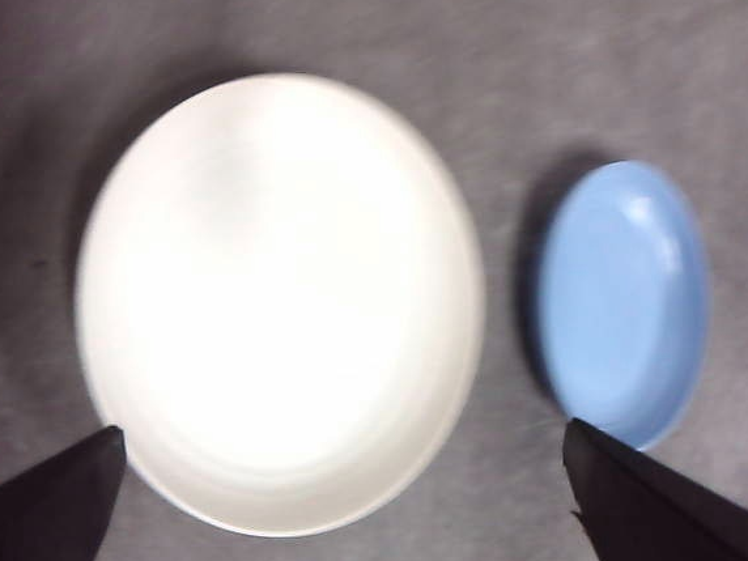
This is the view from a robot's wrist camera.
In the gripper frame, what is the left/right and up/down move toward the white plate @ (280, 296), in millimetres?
left 33 mm, down 27 mm
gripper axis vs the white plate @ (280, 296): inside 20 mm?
no
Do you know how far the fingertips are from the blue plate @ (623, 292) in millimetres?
369 mm
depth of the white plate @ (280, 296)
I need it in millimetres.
280 mm
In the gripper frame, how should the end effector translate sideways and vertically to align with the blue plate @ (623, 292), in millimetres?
right 199 mm, down 78 mm
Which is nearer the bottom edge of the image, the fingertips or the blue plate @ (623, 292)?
the fingertips
